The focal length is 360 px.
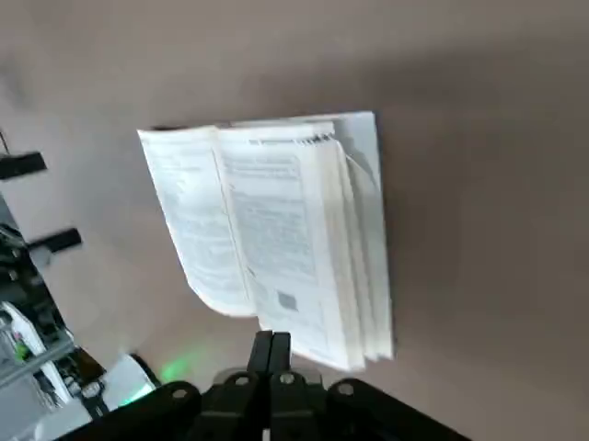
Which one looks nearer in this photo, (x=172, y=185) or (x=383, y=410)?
(x=383, y=410)

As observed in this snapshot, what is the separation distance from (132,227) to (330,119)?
0.479 metres

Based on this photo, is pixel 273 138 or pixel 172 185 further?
pixel 172 185

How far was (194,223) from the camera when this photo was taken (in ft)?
1.393

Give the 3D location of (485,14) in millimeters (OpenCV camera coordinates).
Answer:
(110, -121, 206)

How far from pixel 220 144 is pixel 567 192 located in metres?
0.282

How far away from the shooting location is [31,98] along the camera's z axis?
26.98 inches

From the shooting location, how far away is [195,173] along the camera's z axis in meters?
0.392

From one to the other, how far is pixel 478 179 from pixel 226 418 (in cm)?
22.6

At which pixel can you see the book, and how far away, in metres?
(276, 229), 0.341 metres

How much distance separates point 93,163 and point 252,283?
16.19 inches

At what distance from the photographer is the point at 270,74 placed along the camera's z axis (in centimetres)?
31.7

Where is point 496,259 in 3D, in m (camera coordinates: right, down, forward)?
(0.146, 0.027, 0.257)

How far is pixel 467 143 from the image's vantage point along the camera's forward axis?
23.9 centimetres

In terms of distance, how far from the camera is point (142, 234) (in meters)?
0.614

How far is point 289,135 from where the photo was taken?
0.921 ft

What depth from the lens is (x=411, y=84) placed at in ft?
0.809
